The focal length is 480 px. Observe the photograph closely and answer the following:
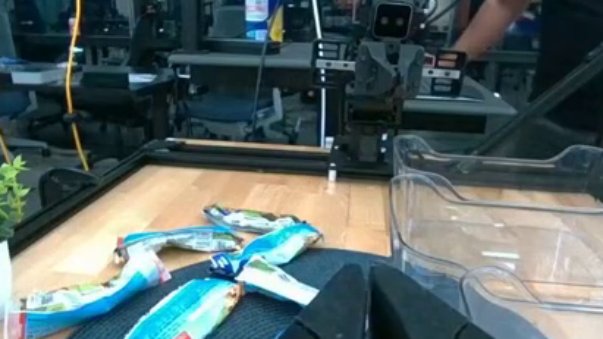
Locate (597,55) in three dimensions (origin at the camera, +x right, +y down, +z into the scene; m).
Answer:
(0.421, -0.162, 0.671)

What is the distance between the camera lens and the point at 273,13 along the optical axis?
134.9 centimetres

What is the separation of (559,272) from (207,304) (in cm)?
33.9

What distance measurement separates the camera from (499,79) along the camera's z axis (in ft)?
11.381

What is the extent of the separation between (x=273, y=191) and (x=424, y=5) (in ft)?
1.030

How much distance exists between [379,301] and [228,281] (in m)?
0.336

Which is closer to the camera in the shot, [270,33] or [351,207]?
[351,207]

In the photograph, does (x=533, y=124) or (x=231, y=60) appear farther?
(x=231, y=60)

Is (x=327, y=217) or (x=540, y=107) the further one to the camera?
(x=540, y=107)

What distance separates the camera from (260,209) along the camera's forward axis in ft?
2.032

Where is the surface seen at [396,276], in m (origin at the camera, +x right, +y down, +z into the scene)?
(0.018, 0.021, 0.090)

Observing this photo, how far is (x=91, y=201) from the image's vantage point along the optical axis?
620mm

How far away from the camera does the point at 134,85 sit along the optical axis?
191.6 cm

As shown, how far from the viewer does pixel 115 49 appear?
128.50 inches

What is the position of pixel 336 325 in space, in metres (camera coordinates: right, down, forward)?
(0.005, 0.023, 0.070)

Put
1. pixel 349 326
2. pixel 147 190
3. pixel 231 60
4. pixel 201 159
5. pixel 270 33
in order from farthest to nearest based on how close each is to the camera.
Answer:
pixel 270 33, pixel 231 60, pixel 201 159, pixel 147 190, pixel 349 326

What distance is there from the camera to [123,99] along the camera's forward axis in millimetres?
1970

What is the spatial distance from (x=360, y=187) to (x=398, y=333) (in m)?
0.647

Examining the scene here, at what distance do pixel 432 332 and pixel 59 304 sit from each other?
35.9 centimetres

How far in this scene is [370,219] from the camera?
0.598 metres

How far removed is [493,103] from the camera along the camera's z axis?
3.563 feet

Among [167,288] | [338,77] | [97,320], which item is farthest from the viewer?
[338,77]

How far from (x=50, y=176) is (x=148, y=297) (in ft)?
0.969
